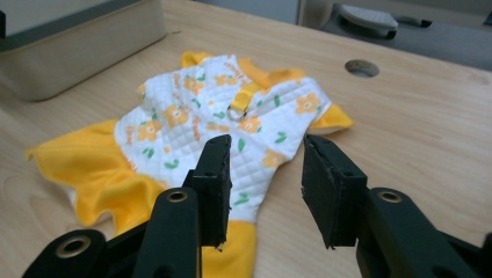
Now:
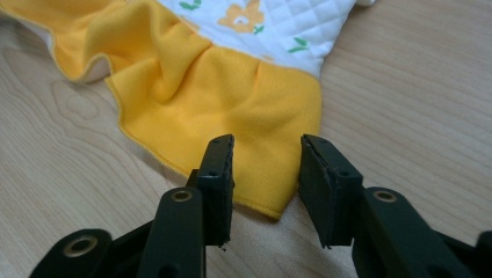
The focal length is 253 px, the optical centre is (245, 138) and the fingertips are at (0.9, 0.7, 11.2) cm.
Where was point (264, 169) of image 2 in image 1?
out of view
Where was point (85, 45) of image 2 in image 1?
[97, 202]
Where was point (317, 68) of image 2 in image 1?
[253, 215]
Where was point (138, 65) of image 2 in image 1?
[134, 220]
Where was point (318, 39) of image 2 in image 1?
[254, 194]
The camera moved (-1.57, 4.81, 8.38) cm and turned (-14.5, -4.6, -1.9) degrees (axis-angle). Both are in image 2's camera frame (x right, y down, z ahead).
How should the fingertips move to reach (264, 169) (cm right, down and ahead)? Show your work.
Same point in image 1: out of view, so can't triangulate
Estimated depth ≈ 9.5 cm
Right of the camera = (x − centre x) × depth / focal length = (264 − 245) × 9.5 / 253 = 0.7 cm
Down from the camera = (y − centre y) × depth / focal length = (169 − 138) × 9.5 / 253 = 1.2 cm
Offset = (right, down, depth) − fingertips = (0.7, 1.2, 9.5) − (0.9, 0.7, 11.2) = (-0.2, 0.5, -1.7) cm
Would closing now pinch that exact spot? yes
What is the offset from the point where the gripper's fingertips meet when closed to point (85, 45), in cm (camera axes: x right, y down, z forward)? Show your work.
Same point in image 1: (97, 202)
Lens distortion: small
Corrected for the turn = (97, 202) rotated by (14.5, 4.6, 1.9) degrees = (126, 131)
Shift in y = 131 − 45 = 86 px
Pixels from centre = 131 − 138 = -7 px
Depth = (focal length × move down − pixels from centre × move ahead) / shift = (253 × 4.81 − (-7) × 8.38) / 86 = (1216.93 − (-58.66)) / 86 = 1275.59 / 86 = 14.8 cm
Right of the camera = (x − centre x) × depth / focal length = (85 − 245) × 14.8 / 253 = -9.4 cm
Down from the camera = (y − centre y) × depth / focal length = (45 − 138) × 14.8 / 253 = -5.4 cm
Offset = (right, down, depth) − fingertips = (-9.4, -5.4, 14.8) − (0.9, 0.7, 11.2) = (-10.3, -6.1, 3.6) cm
Would closing now pinch that exact spot? no
